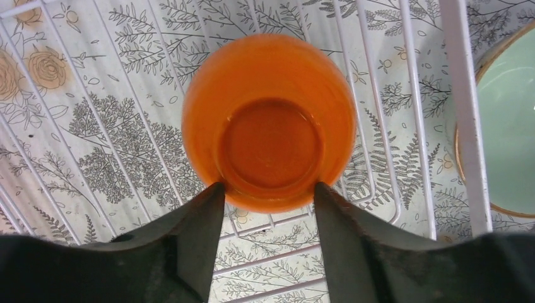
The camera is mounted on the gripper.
How much jaw opening does the orange bowl require? Measure in mm. Reply in plain English. -> The estimated width of the orange bowl is 91 mm.
How far away from the viewer does the orange bowl sit? Measure in mm. Reply in plain English. -> The orange bowl is at a depth of 133 mm.
